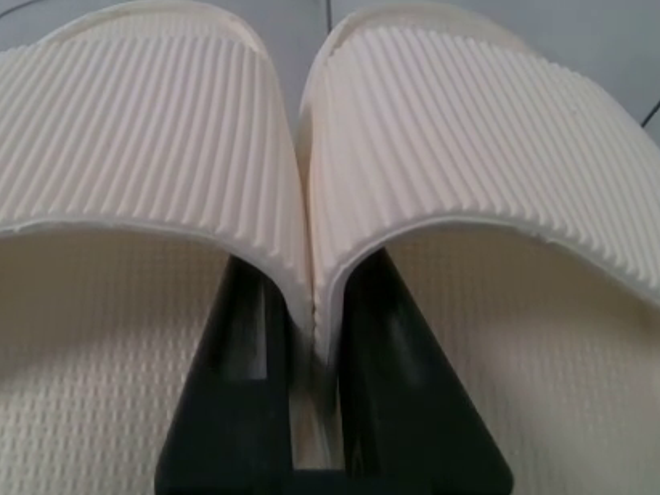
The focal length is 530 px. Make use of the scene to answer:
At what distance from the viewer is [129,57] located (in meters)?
0.135

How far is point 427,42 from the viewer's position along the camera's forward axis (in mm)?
156

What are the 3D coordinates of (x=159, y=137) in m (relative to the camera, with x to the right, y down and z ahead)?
(-0.036, -0.023, 0.107)

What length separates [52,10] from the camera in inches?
40.17

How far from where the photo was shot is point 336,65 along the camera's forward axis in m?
0.154

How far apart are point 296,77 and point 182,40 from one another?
0.824 metres

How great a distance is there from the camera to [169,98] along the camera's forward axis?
0.121 meters

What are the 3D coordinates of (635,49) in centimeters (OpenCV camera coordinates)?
(14.4, -9.5, 26.6)

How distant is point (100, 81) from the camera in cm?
12.6

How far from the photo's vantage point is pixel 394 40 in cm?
15.6

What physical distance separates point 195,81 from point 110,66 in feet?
0.080

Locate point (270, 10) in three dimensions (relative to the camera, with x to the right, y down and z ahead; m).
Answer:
(-0.111, -0.439, 0.962)

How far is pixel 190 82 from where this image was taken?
5.04 inches

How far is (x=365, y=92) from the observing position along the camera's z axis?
13.5cm
